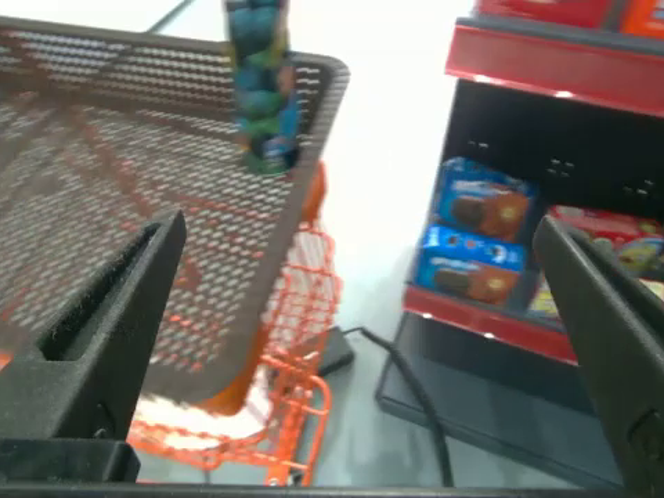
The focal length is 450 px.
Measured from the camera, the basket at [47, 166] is 451 millimetres away.
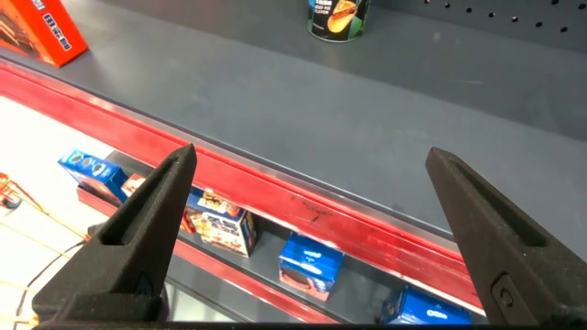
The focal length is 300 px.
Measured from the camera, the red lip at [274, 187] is 270 millimetres away.
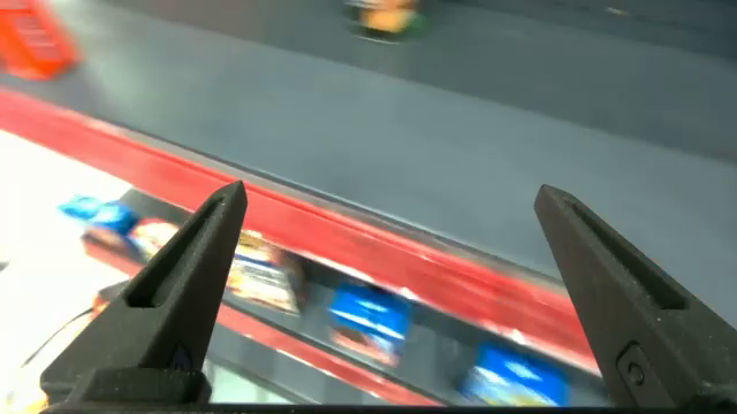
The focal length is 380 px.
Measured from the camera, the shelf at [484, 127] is 313 millimetres away.
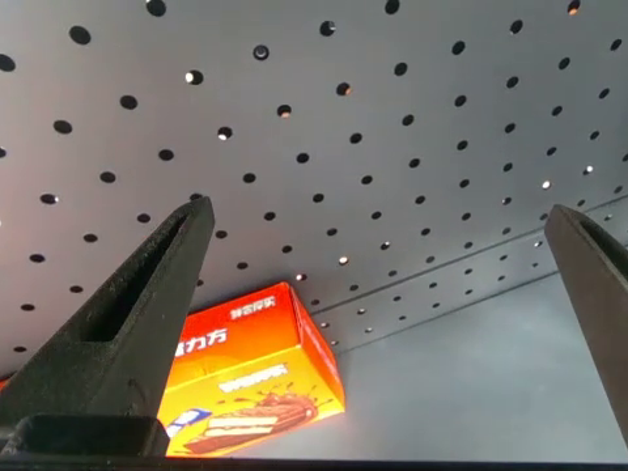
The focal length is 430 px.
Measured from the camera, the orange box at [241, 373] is 206 millimetres away.
